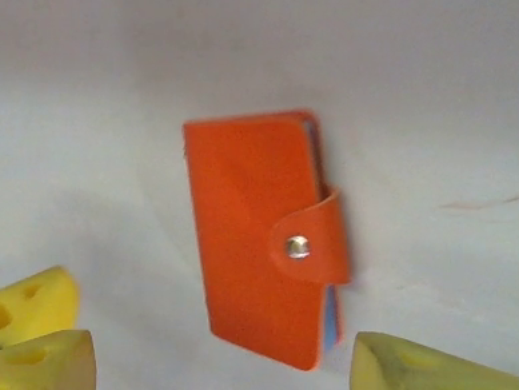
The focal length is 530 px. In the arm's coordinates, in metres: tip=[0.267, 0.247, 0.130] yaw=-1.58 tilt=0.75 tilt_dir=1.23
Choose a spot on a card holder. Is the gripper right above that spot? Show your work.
Card holder: at (266, 235)
Where the gripper would land: (452, 204)
Error right in the image ≈ -0.069 m
Error up in the image ≈ -0.024 m
Image right, in the arm's axes = (cos(yaw), sin(yaw)) = (cos(-1.58), sin(-1.58)) = (-0.009, -1.000)
Image up, in the arm's axes = (-sin(yaw), cos(yaw)) = (1.000, -0.009)
Move = error right × image right + error up × image up = -0.069 × (-0.009, -1.000) + (-0.024) × (1.000, -0.009) = (-0.023, 0.069) m
Target = tip + move = (0.267, 0.247) + (-0.023, 0.069) = (0.244, 0.316) m
Length of the move = √((-0.023)² + 0.069²) = 0.073 m
Lined up (within 0.02 m)? 0.073 ≥ 0.02, so no
